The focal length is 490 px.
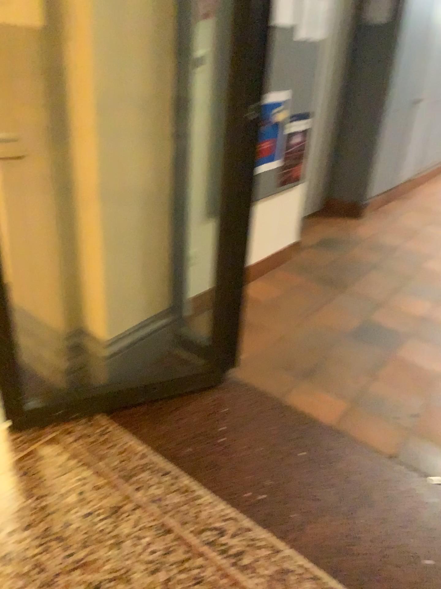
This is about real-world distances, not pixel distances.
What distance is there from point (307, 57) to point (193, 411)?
6.81 ft

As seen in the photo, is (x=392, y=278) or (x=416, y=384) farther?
(x=392, y=278)

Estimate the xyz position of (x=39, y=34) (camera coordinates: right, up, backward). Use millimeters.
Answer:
(-594, 832, -1610)

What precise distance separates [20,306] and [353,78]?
3.32 meters

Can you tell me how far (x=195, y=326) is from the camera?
2.43m

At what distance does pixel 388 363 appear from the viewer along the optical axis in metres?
2.44

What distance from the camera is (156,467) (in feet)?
5.80

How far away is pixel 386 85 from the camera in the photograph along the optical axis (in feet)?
13.1

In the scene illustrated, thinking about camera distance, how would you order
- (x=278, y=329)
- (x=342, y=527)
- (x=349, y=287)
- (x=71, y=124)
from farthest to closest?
(x=349, y=287) > (x=278, y=329) > (x=71, y=124) > (x=342, y=527)

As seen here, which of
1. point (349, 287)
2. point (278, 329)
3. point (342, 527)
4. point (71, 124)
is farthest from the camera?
point (349, 287)

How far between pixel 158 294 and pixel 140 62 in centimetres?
101

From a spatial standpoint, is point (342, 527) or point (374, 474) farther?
point (374, 474)

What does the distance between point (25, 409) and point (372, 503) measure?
1.28 m

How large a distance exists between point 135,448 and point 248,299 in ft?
4.28

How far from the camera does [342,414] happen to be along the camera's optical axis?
208cm

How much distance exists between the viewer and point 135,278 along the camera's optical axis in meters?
2.11

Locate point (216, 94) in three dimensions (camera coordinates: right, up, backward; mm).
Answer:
(-13, 654, -1655)

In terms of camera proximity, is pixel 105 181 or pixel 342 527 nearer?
pixel 342 527

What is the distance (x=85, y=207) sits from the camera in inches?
72.5

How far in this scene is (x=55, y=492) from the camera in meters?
1.64

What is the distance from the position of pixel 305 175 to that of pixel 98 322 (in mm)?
1979

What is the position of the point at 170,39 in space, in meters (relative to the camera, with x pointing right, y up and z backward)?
(-0.18, 0.93, -1.83)

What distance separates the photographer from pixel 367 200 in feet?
14.9
